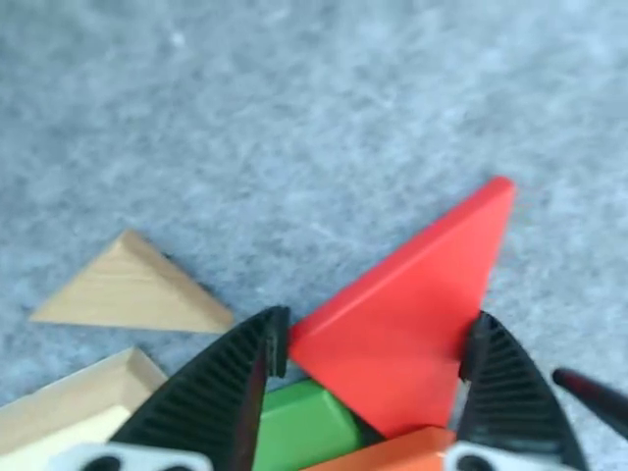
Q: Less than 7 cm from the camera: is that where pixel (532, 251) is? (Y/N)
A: N.
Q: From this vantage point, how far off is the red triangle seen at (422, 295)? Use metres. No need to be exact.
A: 0.10 m.
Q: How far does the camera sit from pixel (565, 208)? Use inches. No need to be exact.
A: 4 in.
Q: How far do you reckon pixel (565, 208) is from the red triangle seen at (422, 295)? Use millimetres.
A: 40 mm.
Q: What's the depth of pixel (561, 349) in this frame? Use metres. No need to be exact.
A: 0.13 m.
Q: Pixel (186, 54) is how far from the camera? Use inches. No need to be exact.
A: 3 in.
